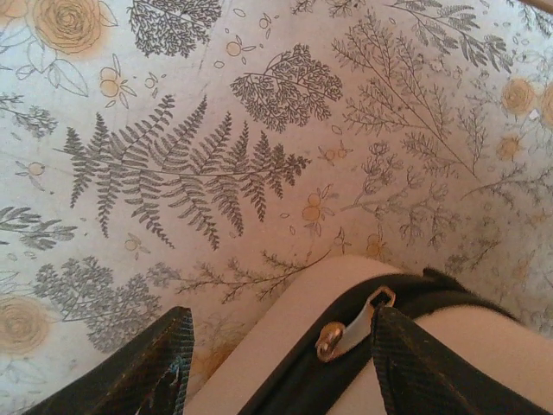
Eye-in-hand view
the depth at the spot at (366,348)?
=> 15.5 cm.
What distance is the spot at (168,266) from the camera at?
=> Around 23.0 cm.
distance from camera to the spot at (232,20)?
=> It's roughly 21.3 cm from the lens.
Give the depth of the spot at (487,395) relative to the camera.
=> It's 5.1 cm away.
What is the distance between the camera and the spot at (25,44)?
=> 19.4 cm, roughly.
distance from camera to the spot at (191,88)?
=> Around 21.5 cm.
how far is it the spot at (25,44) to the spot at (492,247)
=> Close to 35.7 cm.
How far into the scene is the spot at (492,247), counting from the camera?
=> 27.5 cm.
